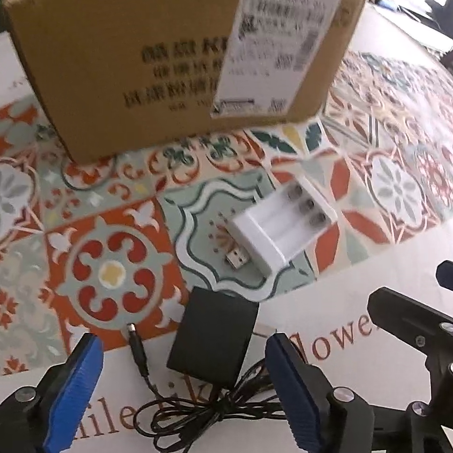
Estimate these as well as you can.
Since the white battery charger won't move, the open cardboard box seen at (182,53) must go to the right in the image to meet it.
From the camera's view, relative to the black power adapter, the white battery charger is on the right.
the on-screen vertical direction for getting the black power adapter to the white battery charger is up
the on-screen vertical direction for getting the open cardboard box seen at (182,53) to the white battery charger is down
